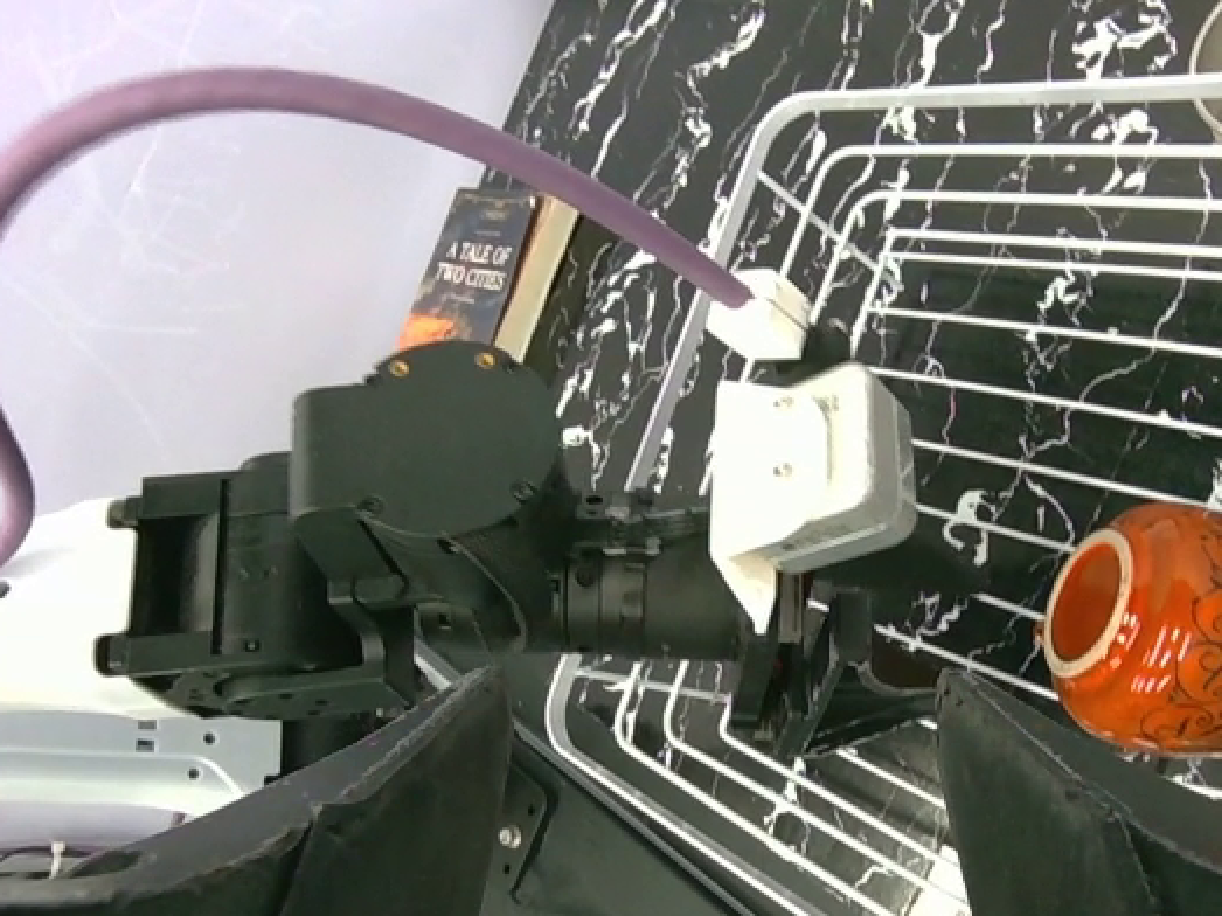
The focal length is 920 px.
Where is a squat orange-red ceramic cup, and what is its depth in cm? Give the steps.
Location: (1181, 636)
Endpoints: (1149, 751), (1217, 515)
Span in pixels = sqrt((1217 - 1149)^2 + (751 - 515)^2) = 246 px
Real span ≈ 7.7 cm
Distance = focal length * real span / span in pixels = 920 * 7.7 / 246 = 28.8 cm
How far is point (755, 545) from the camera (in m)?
0.229
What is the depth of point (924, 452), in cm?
45.3
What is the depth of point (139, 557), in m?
0.280
